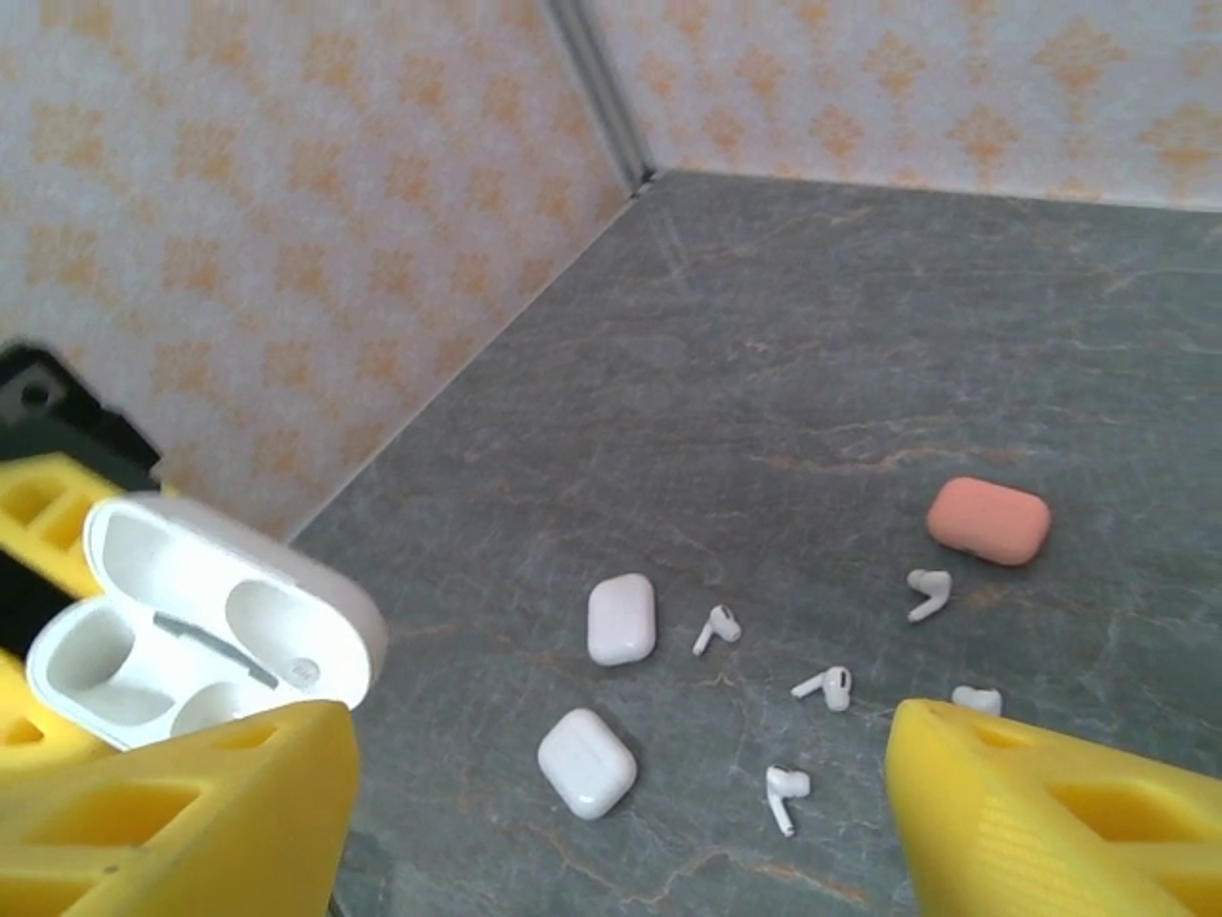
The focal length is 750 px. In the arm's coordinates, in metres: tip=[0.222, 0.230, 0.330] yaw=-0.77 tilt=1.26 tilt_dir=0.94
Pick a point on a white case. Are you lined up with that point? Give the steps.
White case: at (218, 625)
Going straight down, the gripper lands: below the image
Offset right in the image ≈ -0.070 m
Offset up in the image ≈ 0.027 m
Image right, in the arm's axes = (cos(yaw), sin(yaw)) = (cos(-0.77), sin(-0.77)) = (0.718, -0.696)
Image up, in the arm's axes = (-sin(yaw), cos(yaw)) = (0.696, 0.718)
Move = offset right × image right + offset up × image up = -0.070 × (0.718, -0.696) + 0.027 × (0.696, 0.718) = (-0.031, 0.068) m
Goal = tip + move = (0.222, 0.230) + (-0.031, 0.068) = (0.191, 0.298) m
Distance to move = √((-0.031)² + 0.068²) = 0.075 m
Lined up (within 0.02 m)? 0.075 ≥ 0.02, so no
